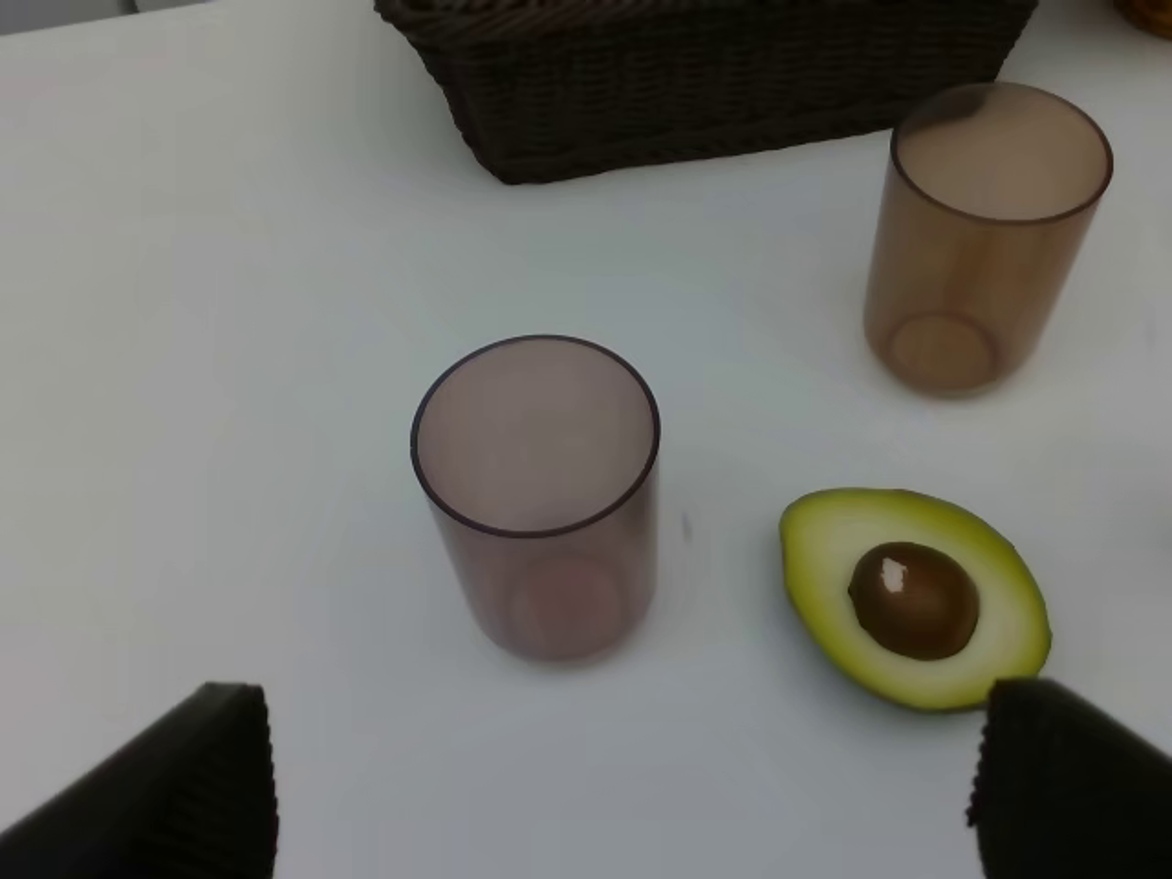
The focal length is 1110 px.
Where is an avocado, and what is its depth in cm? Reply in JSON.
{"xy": [918, 597], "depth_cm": 34.0}
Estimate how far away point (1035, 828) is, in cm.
10.3
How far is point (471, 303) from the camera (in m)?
0.483
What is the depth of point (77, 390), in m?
0.466
